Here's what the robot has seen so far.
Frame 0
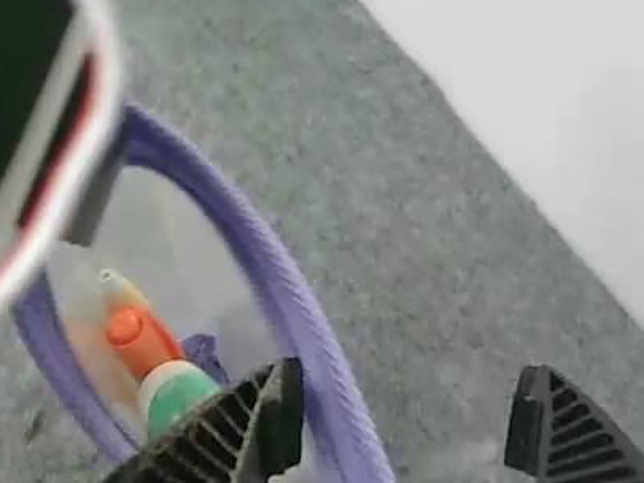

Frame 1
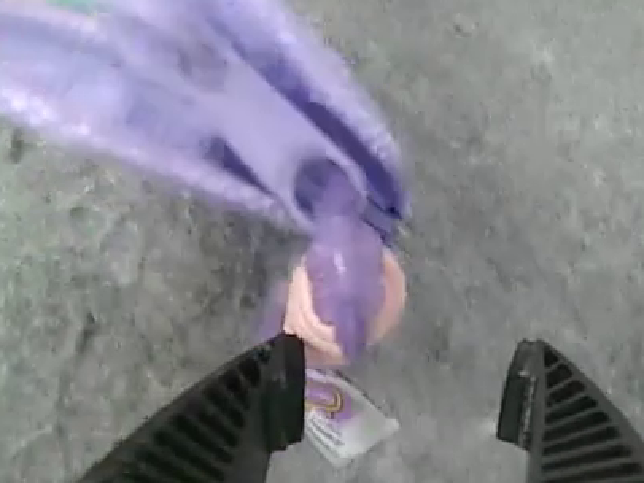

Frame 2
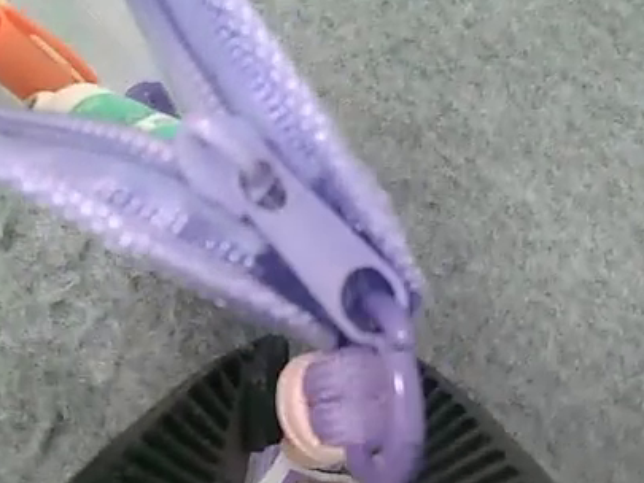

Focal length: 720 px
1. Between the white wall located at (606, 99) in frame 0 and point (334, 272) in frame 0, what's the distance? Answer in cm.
19.2 cm
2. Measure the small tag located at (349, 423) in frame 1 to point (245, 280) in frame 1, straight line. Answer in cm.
6.5 cm
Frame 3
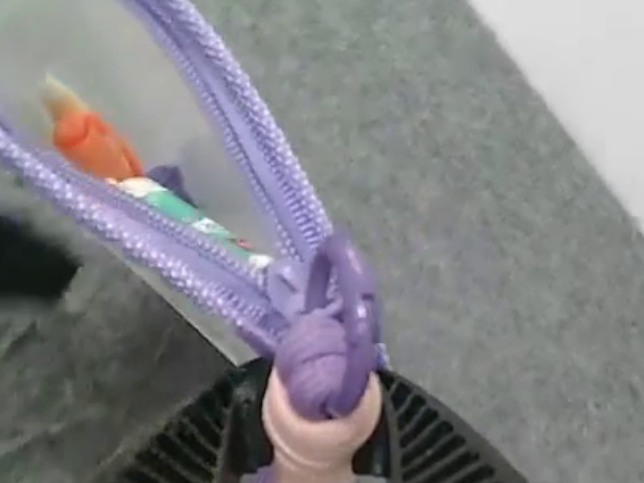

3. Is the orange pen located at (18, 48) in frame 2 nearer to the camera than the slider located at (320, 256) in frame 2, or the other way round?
the slider
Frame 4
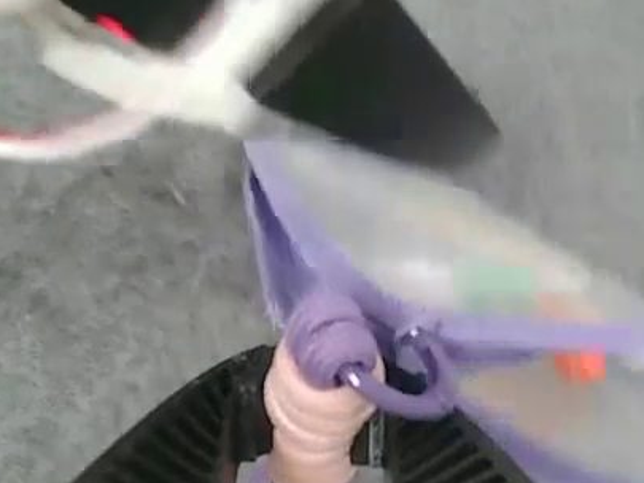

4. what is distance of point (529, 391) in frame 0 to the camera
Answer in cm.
11.9 cm
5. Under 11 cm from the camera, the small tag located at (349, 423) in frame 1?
no
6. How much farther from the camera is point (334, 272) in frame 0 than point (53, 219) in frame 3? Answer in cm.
7.6 cm
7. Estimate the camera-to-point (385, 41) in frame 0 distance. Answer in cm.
51.6 cm
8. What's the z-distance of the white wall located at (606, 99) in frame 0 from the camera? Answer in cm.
42.4 cm
